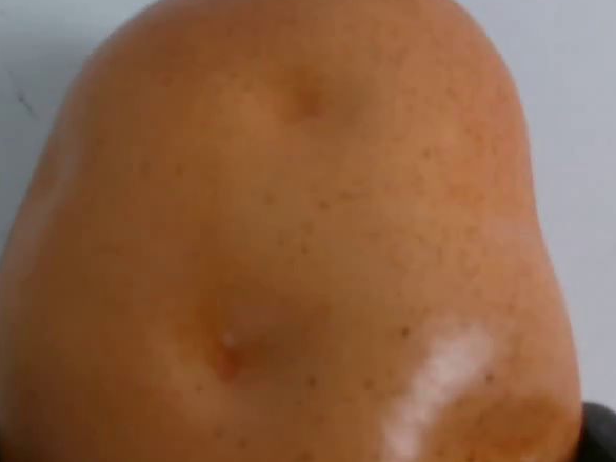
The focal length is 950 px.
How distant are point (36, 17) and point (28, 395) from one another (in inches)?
3.74

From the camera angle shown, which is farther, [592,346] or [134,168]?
[592,346]

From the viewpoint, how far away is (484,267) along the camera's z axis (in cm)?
8.4

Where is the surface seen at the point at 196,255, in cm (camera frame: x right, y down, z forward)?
(-1.0, 0.2, 8.1)

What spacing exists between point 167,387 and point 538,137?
10.4cm

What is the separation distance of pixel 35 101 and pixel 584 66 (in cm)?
9.5

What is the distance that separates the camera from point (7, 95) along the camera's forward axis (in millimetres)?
157

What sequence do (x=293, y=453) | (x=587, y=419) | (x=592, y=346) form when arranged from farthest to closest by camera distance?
(x=592, y=346) > (x=587, y=419) > (x=293, y=453)

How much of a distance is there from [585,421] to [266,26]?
0.186ft

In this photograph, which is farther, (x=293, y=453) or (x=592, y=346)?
(x=592, y=346)

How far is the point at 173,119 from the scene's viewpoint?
86 mm

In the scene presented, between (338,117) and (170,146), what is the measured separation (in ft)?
0.050

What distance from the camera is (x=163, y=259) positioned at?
82 millimetres

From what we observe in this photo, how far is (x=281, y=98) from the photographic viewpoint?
86 mm

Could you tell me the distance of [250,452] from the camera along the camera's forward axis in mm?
77

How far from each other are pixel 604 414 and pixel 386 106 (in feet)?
0.165

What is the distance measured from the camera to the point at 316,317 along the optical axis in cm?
7.9

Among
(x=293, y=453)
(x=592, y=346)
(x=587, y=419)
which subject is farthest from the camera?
(x=592, y=346)

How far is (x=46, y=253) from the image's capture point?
8.8 cm

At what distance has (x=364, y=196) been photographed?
0.269 feet

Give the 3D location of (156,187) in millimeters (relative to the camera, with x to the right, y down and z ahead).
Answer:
(-13, -4, 84)

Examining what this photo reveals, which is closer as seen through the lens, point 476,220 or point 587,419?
point 476,220

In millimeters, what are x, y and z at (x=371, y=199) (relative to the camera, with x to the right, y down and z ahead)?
(5, -3, 82)
